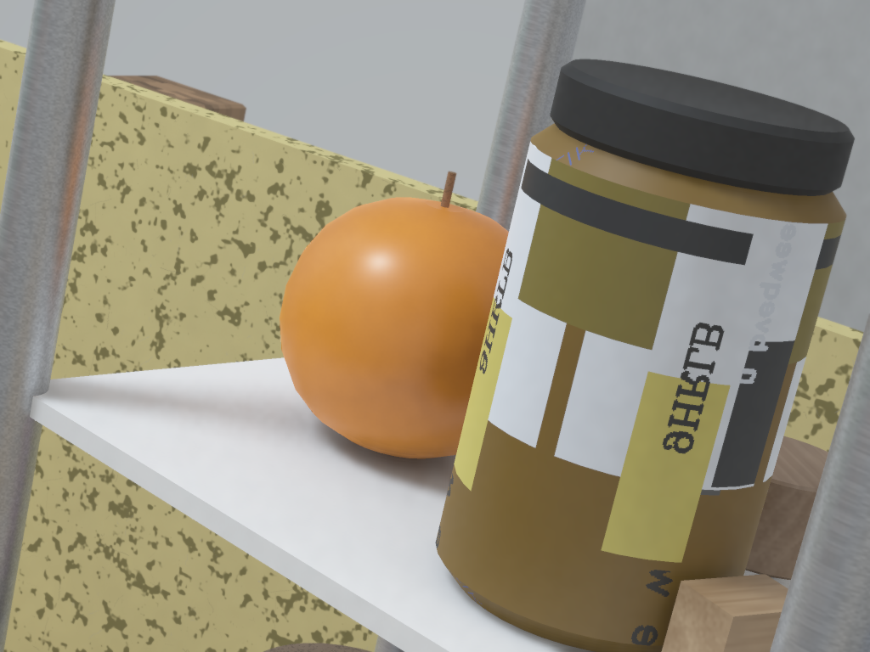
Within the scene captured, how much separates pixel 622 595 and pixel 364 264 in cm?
12.8

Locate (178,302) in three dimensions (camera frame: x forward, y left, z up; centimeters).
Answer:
(100.5, 14.1, 1.3)

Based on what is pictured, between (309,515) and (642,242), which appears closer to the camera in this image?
(642,242)

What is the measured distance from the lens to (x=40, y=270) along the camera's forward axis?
50.4 centimetres

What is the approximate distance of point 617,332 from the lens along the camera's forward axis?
1.341 ft

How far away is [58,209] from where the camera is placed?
1.643ft

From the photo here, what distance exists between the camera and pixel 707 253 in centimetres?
40.2

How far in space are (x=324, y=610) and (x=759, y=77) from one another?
3.659 m

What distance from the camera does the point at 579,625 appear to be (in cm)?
42.6

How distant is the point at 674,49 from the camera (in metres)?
4.815

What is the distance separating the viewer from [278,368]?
0.591 meters

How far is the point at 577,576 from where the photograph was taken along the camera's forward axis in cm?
42.3

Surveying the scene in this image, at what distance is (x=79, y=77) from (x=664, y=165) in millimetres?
174

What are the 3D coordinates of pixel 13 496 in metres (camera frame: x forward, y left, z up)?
(0.524, 0.121, -0.049)

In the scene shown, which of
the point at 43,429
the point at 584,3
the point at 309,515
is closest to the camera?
the point at 309,515

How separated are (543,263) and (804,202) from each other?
0.060 m

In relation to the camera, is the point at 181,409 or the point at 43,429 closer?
the point at 181,409
